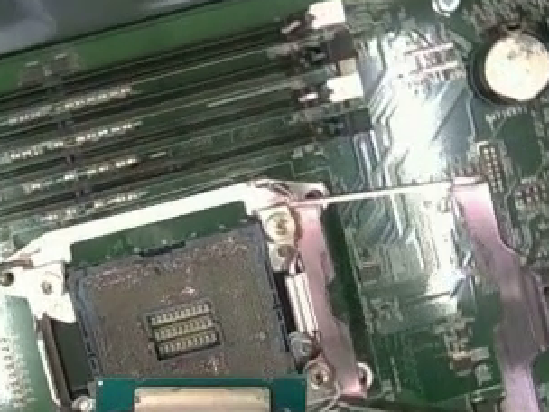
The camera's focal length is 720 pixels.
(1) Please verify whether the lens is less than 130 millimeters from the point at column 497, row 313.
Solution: No
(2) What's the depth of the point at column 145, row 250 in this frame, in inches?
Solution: 8.3
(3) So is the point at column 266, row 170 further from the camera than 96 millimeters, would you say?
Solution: Yes
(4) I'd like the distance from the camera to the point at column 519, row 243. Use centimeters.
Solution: 23.2
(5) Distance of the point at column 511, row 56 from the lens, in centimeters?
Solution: 22.1
